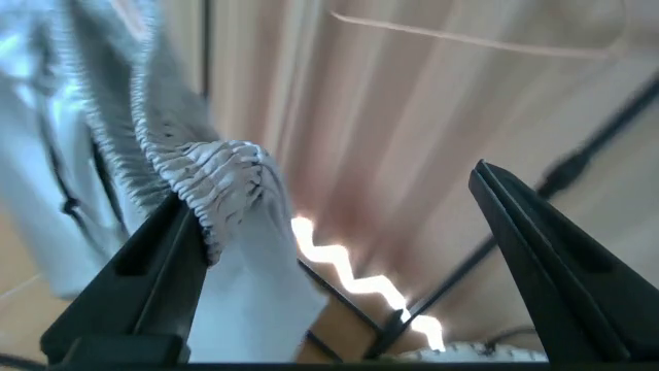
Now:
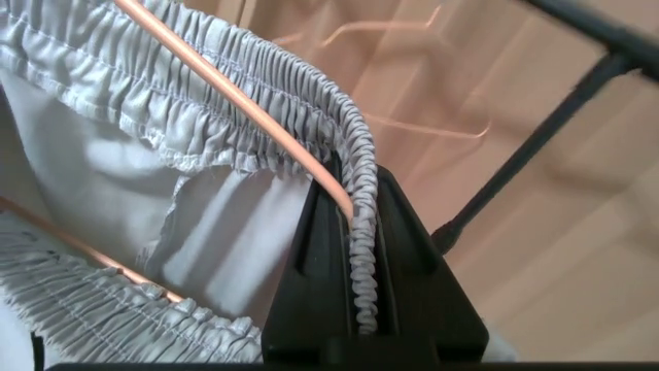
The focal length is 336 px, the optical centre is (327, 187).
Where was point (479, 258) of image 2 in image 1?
[600, 195]
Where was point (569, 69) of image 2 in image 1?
out of view
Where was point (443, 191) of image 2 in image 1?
[555, 121]
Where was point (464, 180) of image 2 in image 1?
[584, 105]
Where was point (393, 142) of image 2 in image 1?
[494, 70]
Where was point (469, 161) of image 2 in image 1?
[591, 81]
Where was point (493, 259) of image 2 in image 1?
[619, 196]
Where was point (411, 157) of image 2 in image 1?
[516, 85]
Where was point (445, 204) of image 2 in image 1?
[557, 136]
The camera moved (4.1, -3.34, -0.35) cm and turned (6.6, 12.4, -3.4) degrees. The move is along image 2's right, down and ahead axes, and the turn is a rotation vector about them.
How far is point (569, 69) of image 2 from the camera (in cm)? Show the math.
Same point in image 1: out of view, so can't triangulate
Depth ≈ 49.9 cm
